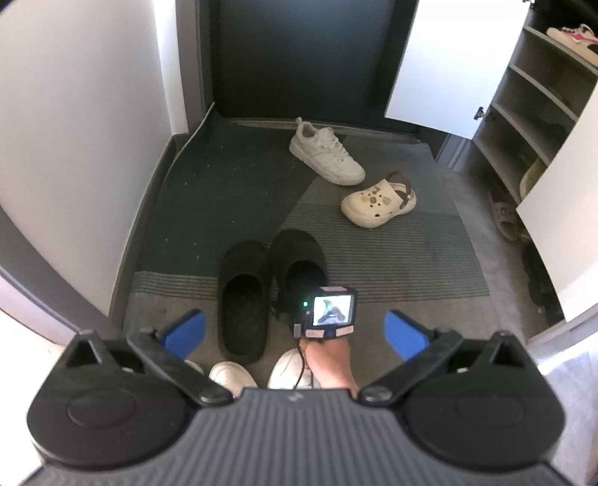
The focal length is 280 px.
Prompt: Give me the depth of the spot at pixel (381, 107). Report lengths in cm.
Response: 98.4

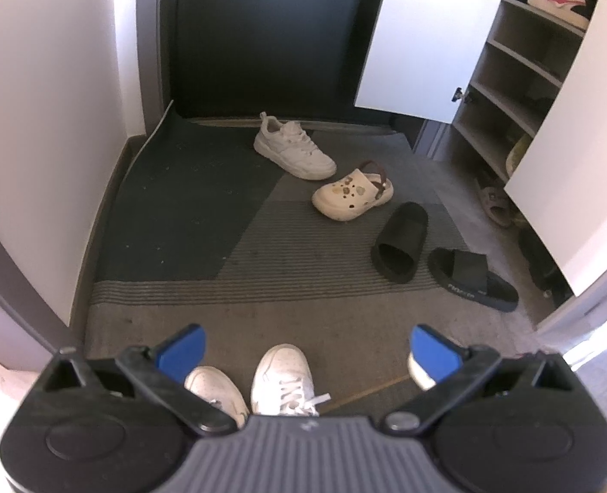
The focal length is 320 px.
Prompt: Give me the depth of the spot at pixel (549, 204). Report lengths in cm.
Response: 63.3

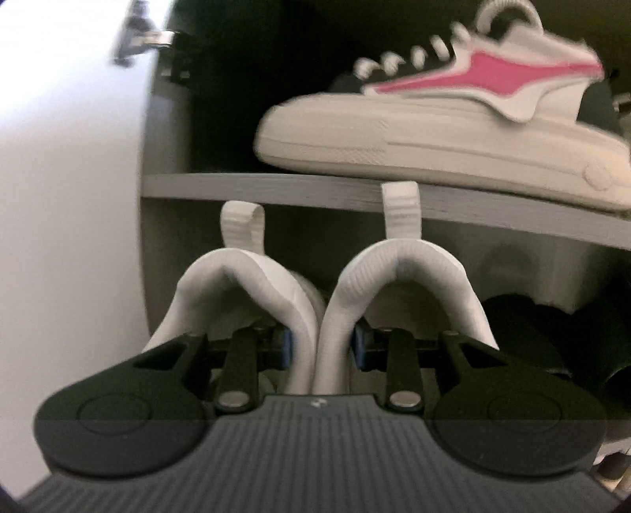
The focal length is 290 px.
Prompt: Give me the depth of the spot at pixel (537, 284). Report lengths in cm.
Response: 38.0

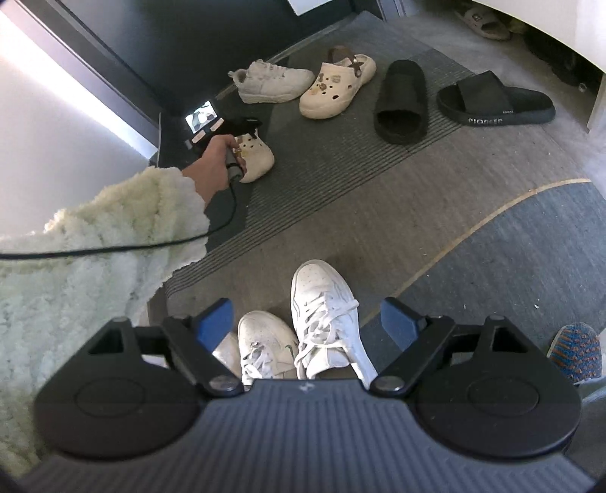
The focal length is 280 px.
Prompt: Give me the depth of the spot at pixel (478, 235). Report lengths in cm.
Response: 41.7

